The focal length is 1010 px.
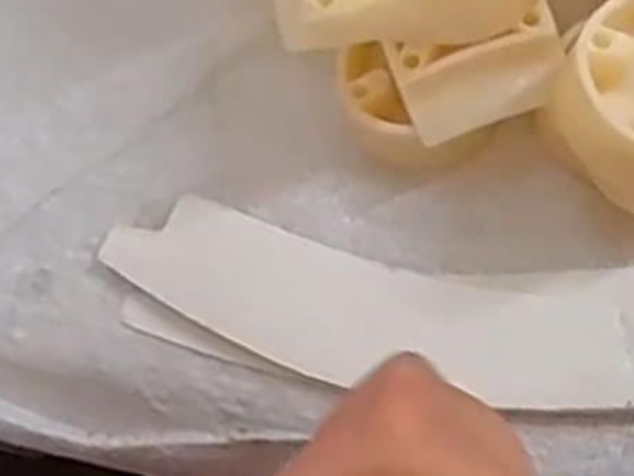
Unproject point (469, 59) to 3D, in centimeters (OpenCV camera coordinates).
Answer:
(4.0, -4.7, 26.6)

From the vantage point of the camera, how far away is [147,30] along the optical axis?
332 millimetres

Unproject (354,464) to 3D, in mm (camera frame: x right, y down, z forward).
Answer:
(7, 38, 179)

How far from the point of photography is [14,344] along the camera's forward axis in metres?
0.32

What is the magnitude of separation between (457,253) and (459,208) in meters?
0.01

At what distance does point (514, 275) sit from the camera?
29.1cm

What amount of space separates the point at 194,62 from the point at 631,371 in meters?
0.16

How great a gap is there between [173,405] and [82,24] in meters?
0.12

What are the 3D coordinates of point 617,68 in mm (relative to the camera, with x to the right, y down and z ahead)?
(72, -41, 237)

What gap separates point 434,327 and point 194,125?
0.10 metres

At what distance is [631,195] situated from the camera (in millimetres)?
252

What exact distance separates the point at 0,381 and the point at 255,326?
0.257ft

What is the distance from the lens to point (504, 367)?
0.912ft

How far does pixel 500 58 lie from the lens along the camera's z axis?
266 millimetres

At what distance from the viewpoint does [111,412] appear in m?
0.32

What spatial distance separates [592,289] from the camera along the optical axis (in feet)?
0.91

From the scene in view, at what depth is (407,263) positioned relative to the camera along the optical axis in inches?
11.75
